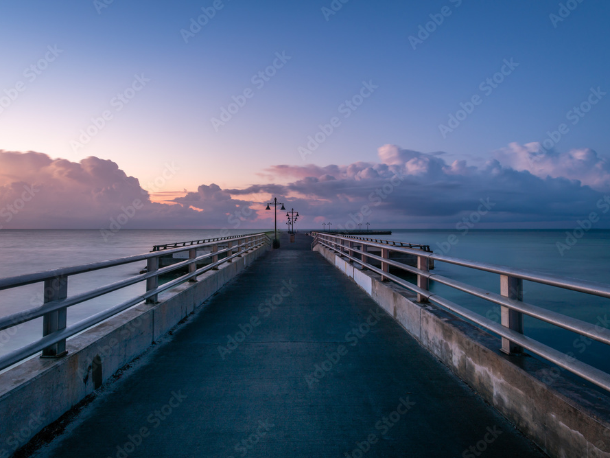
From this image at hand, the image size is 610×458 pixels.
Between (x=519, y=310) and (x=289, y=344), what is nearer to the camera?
(x=519, y=310)

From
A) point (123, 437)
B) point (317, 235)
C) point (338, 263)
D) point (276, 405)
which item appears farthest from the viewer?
point (317, 235)

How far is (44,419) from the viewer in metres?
2.87

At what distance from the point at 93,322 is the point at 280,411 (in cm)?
231

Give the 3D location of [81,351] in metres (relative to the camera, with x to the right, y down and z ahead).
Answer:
(-2.23, 1.23, 3.38)

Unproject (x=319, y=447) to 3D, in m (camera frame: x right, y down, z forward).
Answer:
(0.11, 1.76, 2.81)

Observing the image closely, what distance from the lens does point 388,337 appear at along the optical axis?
558cm

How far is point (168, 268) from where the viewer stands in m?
5.92

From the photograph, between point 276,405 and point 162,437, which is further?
point 276,405

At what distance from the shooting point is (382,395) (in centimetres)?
366

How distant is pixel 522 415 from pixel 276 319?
4.31 m

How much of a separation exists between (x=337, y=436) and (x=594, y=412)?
1827mm

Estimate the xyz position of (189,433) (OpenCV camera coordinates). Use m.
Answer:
(-0.98, 1.75, 2.93)

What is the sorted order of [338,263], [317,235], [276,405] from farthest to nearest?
1. [317,235]
2. [338,263]
3. [276,405]

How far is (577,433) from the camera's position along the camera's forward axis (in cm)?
252

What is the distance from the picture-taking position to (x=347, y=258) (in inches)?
542

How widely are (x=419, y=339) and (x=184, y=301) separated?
427 centimetres

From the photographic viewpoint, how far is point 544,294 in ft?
79.0

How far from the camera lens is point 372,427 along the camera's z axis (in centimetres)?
309

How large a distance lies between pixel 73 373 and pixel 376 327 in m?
4.53

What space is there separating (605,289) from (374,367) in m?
2.63

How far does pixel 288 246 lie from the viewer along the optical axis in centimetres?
3883

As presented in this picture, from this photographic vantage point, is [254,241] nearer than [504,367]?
No
